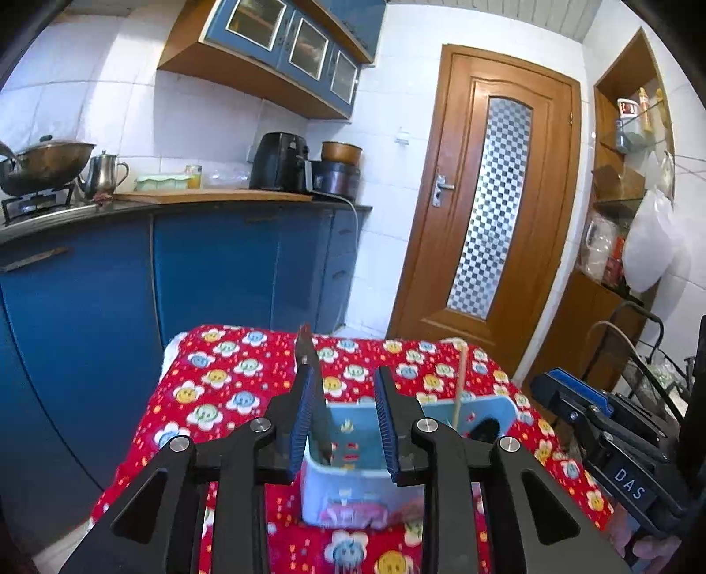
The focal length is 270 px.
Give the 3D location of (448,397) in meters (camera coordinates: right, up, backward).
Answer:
(0.154, -0.144, -0.377)

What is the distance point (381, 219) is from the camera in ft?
4.955

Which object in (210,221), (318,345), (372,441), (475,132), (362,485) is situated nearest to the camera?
(362,485)

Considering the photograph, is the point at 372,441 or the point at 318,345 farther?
the point at 318,345

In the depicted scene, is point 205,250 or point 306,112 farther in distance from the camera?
point 306,112

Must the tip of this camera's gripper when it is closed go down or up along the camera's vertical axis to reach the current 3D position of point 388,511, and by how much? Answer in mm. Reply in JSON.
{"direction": "down", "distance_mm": 131}

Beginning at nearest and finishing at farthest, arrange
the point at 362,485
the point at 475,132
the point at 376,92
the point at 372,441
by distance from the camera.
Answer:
the point at 362,485
the point at 372,441
the point at 475,132
the point at 376,92

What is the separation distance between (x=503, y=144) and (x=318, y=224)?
1.088 meters

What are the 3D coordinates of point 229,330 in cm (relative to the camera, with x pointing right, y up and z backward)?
(-20.5, -4.8, -44.2)

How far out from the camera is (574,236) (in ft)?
3.432

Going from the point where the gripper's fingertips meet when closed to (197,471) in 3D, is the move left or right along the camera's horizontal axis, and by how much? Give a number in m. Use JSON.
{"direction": "left", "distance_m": 0.043}

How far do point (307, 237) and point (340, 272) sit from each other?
1.481 feet

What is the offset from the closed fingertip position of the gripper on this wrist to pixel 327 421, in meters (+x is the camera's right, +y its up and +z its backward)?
(-0.014, -0.052, -0.055)

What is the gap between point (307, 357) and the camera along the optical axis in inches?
6.40

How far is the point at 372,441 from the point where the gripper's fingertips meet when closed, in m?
0.116

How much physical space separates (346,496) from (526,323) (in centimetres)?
154.5

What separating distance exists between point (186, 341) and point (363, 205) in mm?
1342

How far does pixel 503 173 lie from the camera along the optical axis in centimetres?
116.0

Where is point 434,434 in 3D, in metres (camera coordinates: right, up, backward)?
(0.027, -0.040, -0.073)

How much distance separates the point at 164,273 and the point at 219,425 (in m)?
0.439

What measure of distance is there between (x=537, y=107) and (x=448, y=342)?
1.471m

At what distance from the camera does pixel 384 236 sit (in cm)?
153.7

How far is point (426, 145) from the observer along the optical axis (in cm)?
127.6

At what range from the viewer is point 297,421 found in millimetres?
83

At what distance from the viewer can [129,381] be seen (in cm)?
49.1

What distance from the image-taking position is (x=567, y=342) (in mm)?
985

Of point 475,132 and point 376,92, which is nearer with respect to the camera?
point 475,132
